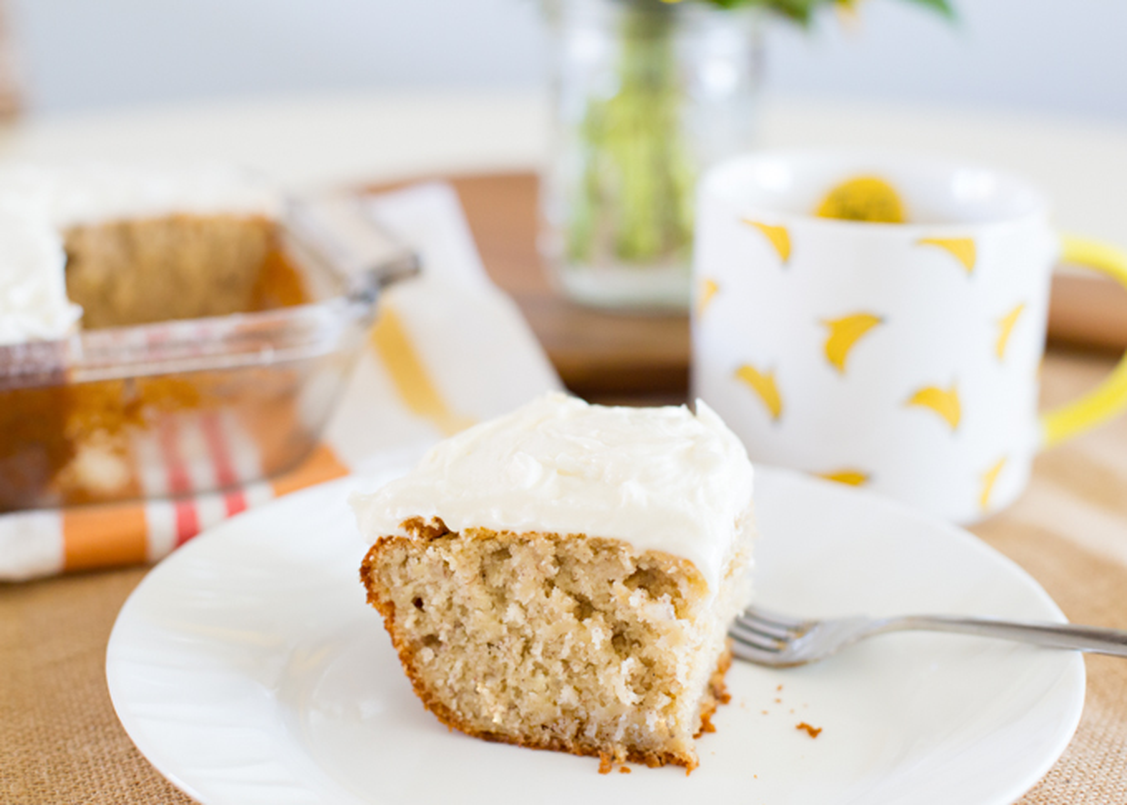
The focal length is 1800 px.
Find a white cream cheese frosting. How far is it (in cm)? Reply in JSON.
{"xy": [584, 479], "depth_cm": 34.1}
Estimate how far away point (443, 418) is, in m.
0.482
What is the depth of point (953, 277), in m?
0.409
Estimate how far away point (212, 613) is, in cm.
35.9
